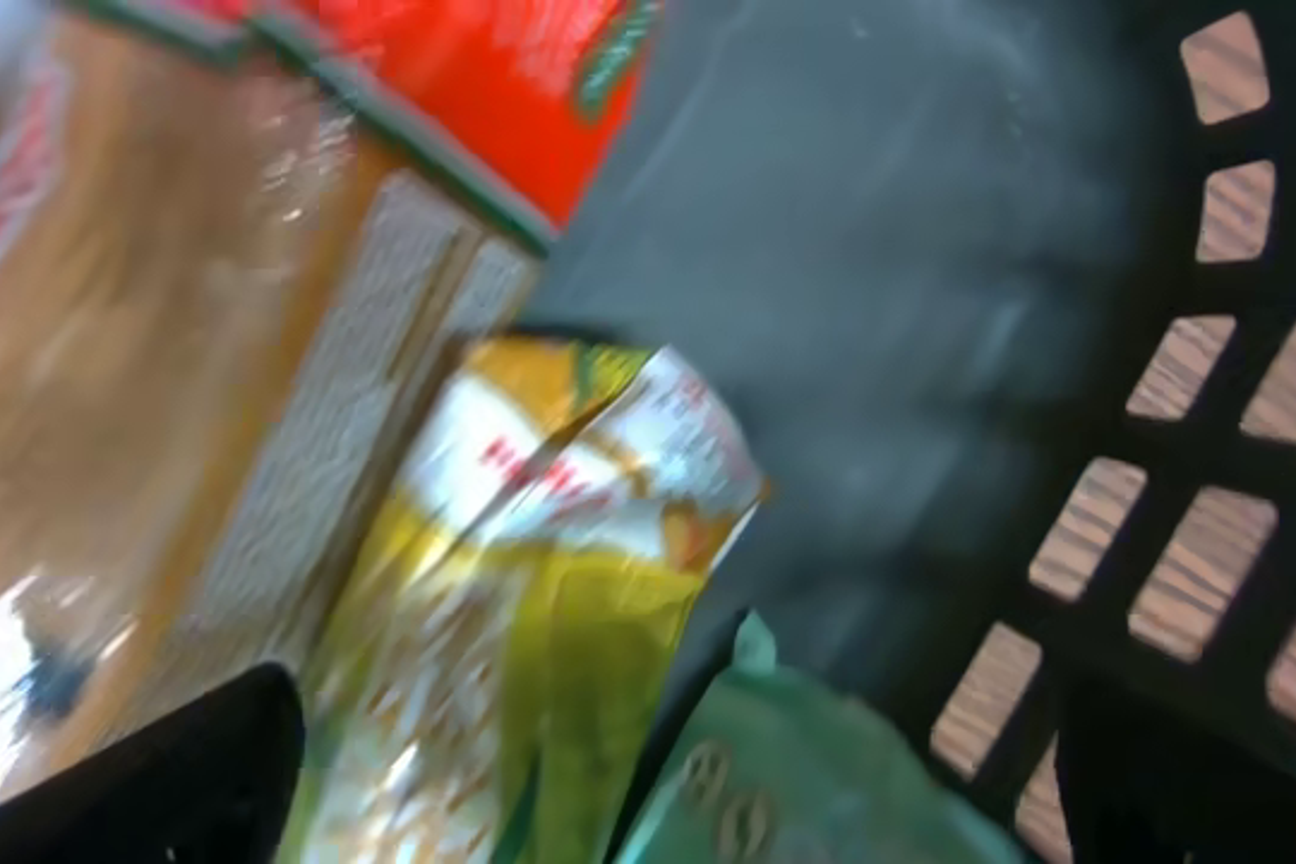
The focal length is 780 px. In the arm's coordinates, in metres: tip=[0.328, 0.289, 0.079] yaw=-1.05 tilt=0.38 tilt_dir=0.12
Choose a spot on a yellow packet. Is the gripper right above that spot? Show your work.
Yellow packet: at (543, 577)
Spot straight below the gripper: (632, 625)
Offset right in the picture ~ -0.014 m
Offset up in the picture ~ 0.009 m
Picture right, in the arm's axes = (cos(yaw), sin(yaw)) = (cos(-1.05), sin(-1.05)) = (0.498, -0.867)
Picture up, in the arm's axes = (-sin(yaw), cos(yaw)) = (0.867, 0.498)
Move = offset right * picture right + offset up * picture up = -0.014 * (0.498, -0.867) + 0.009 * (0.867, 0.498) = (0.001, 0.017) m
New position = tip + move = (0.328, 0.289) + (0.001, 0.017) = (0.329, 0.306) m
Distance to move = sqrt(0.001**2 + 0.017**2) = 0.017 m
Lined up (within 0.02 m)? 0.017 < 0.02, so yes
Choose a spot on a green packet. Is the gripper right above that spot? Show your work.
Green packet: at (860, 769)
Spot straight below the gripper: (632, 625)
Offset right in the picture ~ 0.040 m
Offset up in the picture ~ -0.027 m
Picture right, in the arm's axes = (cos(yaw), sin(yaw)) = (cos(-1.05), sin(-1.05)) = (0.498, -0.867)
Picture up, in the arm's axes = (-sin(yaw), cos(yaw)) = (0.867, 0.498)
Move = offset right * picture right + offset up * picture up = 0.040 * (0.498, -0.867) + (-0.027) * (0.867, 0.498) = (-0.003, -0.048) m
New position = tip + move = (0.328, 0.289) + (-0.003, -0.048) = (0.325, 0.241) m
Distance to move = sqrt((-0.003)**2 + (-0.048)**2) = 0.048 m
Lined up (within 0.02 m)? 0.048 >= 0.02, so no
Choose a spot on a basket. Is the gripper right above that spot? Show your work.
Basket: at (1242, 457)
Spot straight below the gripper: (632, 625)
Offset right in the picture ~ 0.096 m
Offset up in the picture ~ 0.028 m
Picture right, in the arm's axes = (cos(yaw), sin(yaw)) = (cos(-1.05), sin(-1.05)) = (0.498, -0.867)
Picture up, in the arm's axes = (-sin(yaw), cos(yaw)) = (0.867, 0.498)
Move = offset right * picture right + offset up * picture up = 0.096 * (0.498, -0.867) + 0.028 * (0.867, 0.498) = (0.072, -0.069) m
New position = tip + move = (0.328, 0.289) + (0.072, -0.069) = (0.400, 0.220) m
Distance to move = sqrt(0.072**2 + (-0.069)**2) = 0.100 m
Lined up (within 0.02 m)? 0.100 >= 0.02, so no
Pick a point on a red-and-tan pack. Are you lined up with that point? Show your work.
Red-and-tan pack: at (210, 361)
Spot straight below the gripper: (632, 625)
Offset right in the picture ~ -0.058 m
Offset up in the picture ~ 0.042 m
Picture right, in the arm's axes = (cos(yaw), sin(yaw)) = (cos(-1.05), sin(-1.05)) = (0.498, -0.867)
Picture up, in the arm's axes = (-sin(yaw), cos(yaw)) = (0.867, 0.498)
Move = offset right * picture right + offset up * picture up = -0.058 * (0.498, -0.867) + 0.042 * (0.867, 0.498) = (0.008, 0.071) m
New position = tip + move = (0.328, 0.289) + (0.008, 0.071) = (0.336, 0.360) m
Distance to move = sqrt(0.008**2 + 0.071**2) = 0.071 m
Lined up (within 0.02 m)? 0.071 >= 0.02, so no
